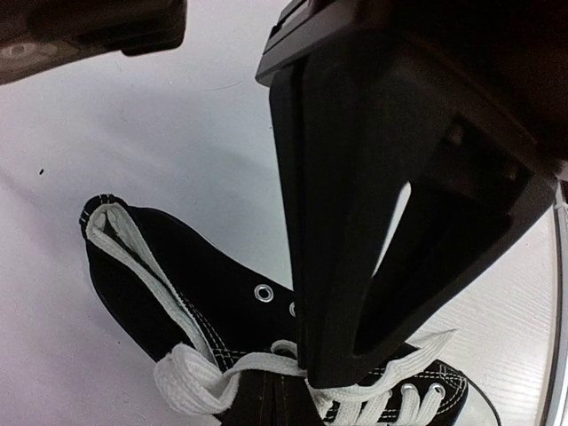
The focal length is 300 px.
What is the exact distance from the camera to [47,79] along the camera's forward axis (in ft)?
0.711

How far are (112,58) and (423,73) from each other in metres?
0.301

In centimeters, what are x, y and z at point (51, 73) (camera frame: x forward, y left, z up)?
(22.2, 22.4, 13.3)

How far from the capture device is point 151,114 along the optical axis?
211 millimetres

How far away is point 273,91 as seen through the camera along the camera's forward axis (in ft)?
0.233

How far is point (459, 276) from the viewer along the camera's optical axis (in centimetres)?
6.2

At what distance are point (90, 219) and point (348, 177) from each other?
0.318 ft

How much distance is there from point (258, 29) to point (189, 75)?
0.352 feet

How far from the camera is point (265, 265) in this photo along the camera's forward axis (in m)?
0.173

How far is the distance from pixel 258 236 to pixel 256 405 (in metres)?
0.123

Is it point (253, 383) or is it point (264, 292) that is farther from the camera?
point (264, 292)

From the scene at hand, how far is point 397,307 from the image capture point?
71mm

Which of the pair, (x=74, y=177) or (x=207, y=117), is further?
(x=207, y=117)

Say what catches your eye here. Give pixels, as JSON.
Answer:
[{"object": "white lace", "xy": [191, 380]}]

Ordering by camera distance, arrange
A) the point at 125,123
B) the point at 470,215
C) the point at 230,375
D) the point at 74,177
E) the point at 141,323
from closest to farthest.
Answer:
the point at 470,215, the point at 230,375, the point at 141,323, the point at 74,177, the point at 125,123

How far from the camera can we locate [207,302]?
4.70 inches

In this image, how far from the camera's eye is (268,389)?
0.070 m

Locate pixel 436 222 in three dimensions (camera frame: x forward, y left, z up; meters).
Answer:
(0.074, -0.043, -0.004)
